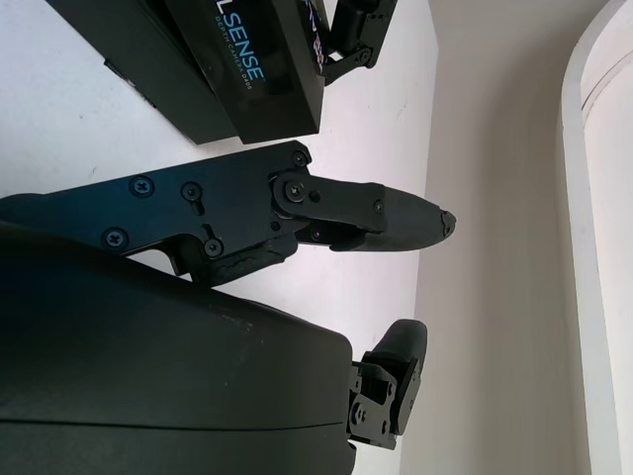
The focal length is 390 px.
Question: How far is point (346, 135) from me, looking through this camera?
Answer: That's 39.6 cm.

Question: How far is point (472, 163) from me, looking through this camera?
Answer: That's 75.7 cm.

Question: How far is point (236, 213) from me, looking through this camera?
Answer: That's 8.1 cm.

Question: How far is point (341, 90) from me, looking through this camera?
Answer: That's 38.3 cm.

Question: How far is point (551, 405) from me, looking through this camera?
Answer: That's 56.6 cm.

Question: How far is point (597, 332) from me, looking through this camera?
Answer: That's 51.5 cm.

